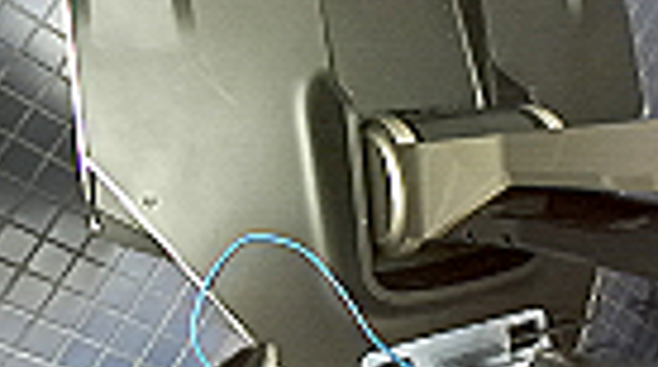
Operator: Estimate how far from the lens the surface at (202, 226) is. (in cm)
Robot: 38.0 centimetres
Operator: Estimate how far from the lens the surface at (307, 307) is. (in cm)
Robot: 40.0 centimetres
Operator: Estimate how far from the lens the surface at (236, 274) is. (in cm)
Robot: 38.3 centimetres
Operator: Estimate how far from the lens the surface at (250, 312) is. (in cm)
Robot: 38.4 centimetres
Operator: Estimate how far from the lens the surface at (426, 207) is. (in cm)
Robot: 32.7 centimetres
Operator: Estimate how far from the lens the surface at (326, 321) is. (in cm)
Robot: 40.4 centimetres
